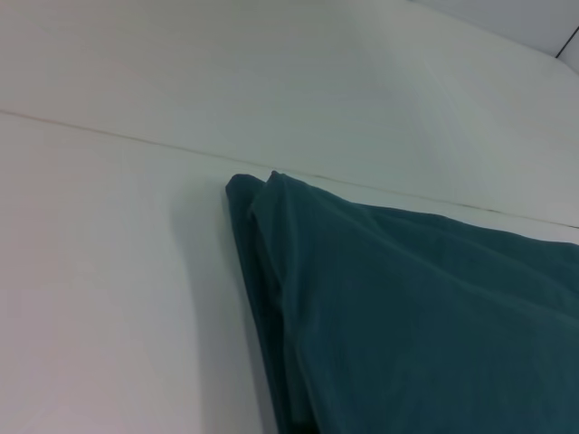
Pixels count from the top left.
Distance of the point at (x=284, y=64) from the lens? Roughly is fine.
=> 0.54 metres
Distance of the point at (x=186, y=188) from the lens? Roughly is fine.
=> 0.34 metres
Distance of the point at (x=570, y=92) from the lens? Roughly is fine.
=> 0.95 metres
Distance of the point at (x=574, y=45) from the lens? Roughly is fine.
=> 1.10 metres
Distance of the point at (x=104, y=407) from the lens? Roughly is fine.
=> 0.22 metres
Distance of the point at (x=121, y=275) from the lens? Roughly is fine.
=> 0.27 metres
